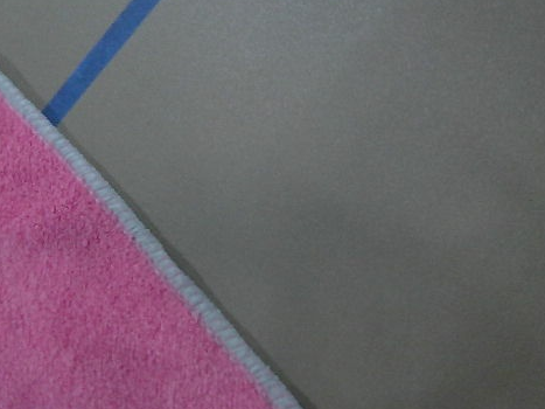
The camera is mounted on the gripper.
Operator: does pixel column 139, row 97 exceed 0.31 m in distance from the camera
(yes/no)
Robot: no
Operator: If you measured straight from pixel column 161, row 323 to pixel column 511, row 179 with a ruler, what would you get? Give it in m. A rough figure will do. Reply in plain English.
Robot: The distance is about 0.12 m.
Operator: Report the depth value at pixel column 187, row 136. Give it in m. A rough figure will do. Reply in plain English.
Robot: Somewhere near 0.19 m.
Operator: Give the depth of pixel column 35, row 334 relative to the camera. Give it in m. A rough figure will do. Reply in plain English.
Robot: It's 0.20 m away.
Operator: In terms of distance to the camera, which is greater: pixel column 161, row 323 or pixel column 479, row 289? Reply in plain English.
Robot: Looks like pixel column 161, row 323.
